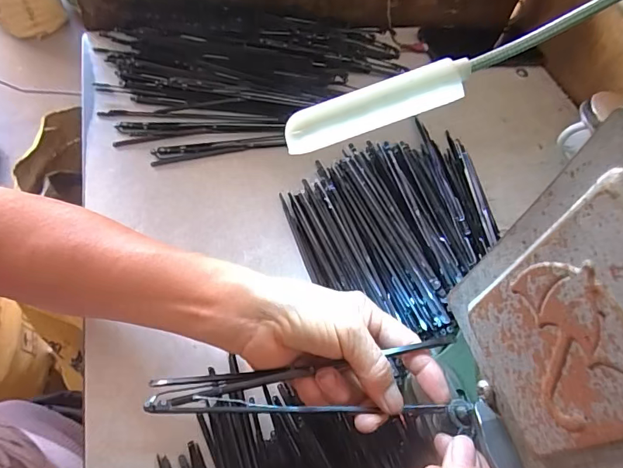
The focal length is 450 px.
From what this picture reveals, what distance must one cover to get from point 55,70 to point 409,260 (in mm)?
1651

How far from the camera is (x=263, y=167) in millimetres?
441

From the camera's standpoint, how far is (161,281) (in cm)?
26.5

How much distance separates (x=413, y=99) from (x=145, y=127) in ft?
1.060

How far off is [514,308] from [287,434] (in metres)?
0.196

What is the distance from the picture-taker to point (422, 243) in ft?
1.278

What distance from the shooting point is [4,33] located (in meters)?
1.550

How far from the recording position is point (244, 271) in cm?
26.6

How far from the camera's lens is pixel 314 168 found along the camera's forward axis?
43.9 cm

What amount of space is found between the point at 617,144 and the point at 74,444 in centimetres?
46.4

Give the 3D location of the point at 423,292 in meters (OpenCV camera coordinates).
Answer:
(0.090, 0.047, 0.360)

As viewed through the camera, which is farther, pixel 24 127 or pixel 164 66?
pixel 24 127

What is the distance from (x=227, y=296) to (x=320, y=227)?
0.159m

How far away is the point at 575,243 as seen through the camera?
13.4cm

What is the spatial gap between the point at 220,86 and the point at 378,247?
0.247m

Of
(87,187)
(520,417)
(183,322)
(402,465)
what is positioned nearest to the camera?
(520,417)

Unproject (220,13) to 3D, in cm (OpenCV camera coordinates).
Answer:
(-10.5, -25.5, 51.5)

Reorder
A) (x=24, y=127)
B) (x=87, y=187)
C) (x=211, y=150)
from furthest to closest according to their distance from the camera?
(x=24, y=127) > (x=211, y=150) > (x=87, y=187)

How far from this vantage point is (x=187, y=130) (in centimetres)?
44.9

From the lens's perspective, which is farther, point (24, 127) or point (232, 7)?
point (24, 127)

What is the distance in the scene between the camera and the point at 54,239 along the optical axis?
0.900 ft

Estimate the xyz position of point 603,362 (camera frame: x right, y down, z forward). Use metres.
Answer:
(0.085, 0.038, 0.130)

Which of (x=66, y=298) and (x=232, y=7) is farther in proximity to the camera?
(x=232, y=7)
